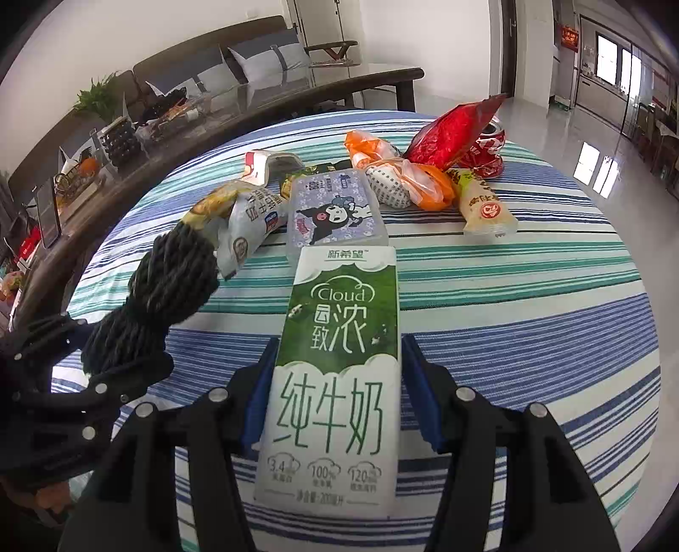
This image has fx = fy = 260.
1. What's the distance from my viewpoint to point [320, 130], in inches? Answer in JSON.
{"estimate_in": 13.8}
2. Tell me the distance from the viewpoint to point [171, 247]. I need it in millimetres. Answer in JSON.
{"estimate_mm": 130}
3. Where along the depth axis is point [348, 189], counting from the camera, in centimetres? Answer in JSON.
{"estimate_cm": 17.0}
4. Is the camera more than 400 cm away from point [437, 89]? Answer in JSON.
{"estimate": false}
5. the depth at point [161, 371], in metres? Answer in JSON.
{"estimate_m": 0.116}
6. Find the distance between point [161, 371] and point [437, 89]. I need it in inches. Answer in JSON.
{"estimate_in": 110.1}
